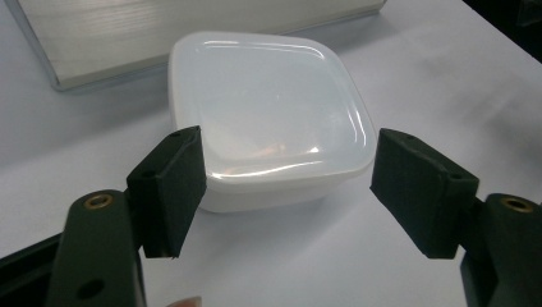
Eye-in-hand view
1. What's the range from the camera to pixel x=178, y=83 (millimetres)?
Depth: 157 millimetres.
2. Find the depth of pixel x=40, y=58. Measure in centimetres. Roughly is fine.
It's roughly 20 centimetres from the lens.
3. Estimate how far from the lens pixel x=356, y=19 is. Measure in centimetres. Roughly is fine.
Roughly 36 centimetres from the viewpoint.
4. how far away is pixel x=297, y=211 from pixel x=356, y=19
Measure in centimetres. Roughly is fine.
It's about 28 centimetres.
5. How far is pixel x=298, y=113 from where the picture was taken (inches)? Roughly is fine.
Roughly 7 inches from the viewpoint.
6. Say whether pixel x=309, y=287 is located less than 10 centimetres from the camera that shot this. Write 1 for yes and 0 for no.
0
